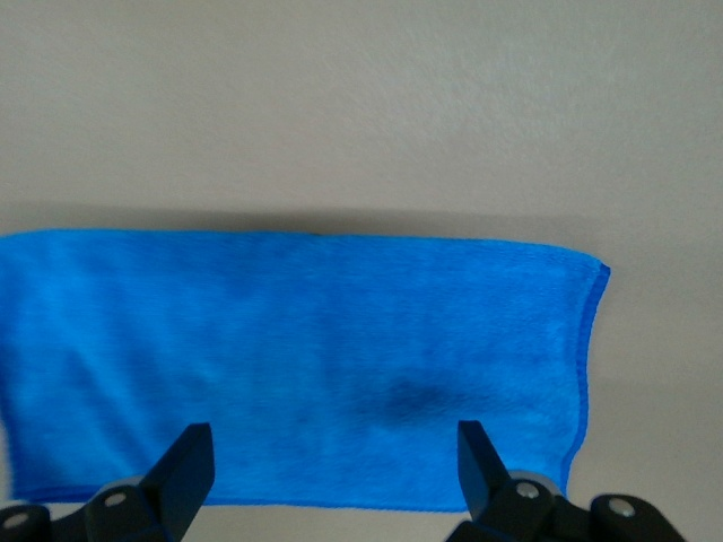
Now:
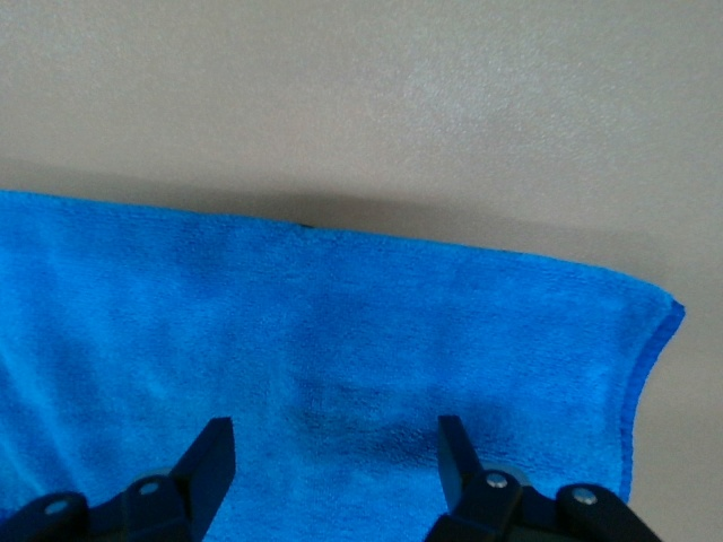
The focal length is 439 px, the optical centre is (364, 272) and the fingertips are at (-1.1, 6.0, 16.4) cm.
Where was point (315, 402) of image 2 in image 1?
[336, 372]
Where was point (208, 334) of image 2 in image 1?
[247, 326]
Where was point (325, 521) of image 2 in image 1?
[353, 470]
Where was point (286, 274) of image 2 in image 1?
[304, 273]
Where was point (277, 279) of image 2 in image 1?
[298, 277]
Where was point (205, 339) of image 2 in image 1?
[245, 330]
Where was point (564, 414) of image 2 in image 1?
[532, 363]
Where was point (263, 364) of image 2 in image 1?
[292, 345]
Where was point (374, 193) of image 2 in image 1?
[366, 205]
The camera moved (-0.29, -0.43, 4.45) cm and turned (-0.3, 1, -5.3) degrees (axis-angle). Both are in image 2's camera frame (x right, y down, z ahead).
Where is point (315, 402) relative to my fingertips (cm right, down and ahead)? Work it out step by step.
In image 1: (336, 372)
Lens distortion: small
Without the rotation = (336, 372) rotated by (0.3, -1, 5.3) degrees = (319, 366)
Disparity in y = 366 - 402 = -36 px
Pixels from centre = 366 - 272 = 94 px
Depth = (focal length * move down - pixels from centre * move ahead) / disparity = (439 * (-0.43) - 94 * 4.45) / (-36) = (-188.77 - 418.3) / (-36) = -607.07 / (-36) = 16.9 cm
Right of the camera = (x - centre x) * depth / focal length = (315 - 364) * 16.9 / 439 = -1.9 cm
Down from the camera = (y - centre y) * depth / focal length = (402 - 272) * 16.9 / 439 = 5.0 cm
From the fingertips = (right, down, depth) - fingertips = (-1.9, 5.0, 16.9) - (-1.1, 6.0, 16.4) = (-0.8, -1.0, 0.5) cm
Would closing now pinch that exact spot? maybe
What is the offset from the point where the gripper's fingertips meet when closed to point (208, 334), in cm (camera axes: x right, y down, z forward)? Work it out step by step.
In image 1: (247, 326)
Lens distortion: small
Without the rotation = (247, 326) rotated by (0.3, -1, 5.3) degrees = (234, 312)
Disparity in x = 234 - 208 = 26 px
Pixels from centre = 234 - 364 = -130 px
Depth = (focal length * move right - pixels from centre * move ahead) / disparity = (439 * (-0.29) - (-130) * 4.45) / 26 = (-127.31 - (-578.5)) / 26 = 451.19 / 26 = 17.4 cm
Right of the camera = (x - centre x) * depth / focal length = (208 - 364) * 17.4 / 439 = -6.2 cm
Down from the camera = (y - centre y) * depth / focal length = (334 - 272) * 17.4 / 439 = 2.5 cm
From the fingertips = (right, down, depth) - fingertips = (-6.2, 2.5, 17.4) - (-1.1, 6.0, 16.4) = (-5.1, -3.5, 1.0) cm
Would closing now pinch that exact spot? no
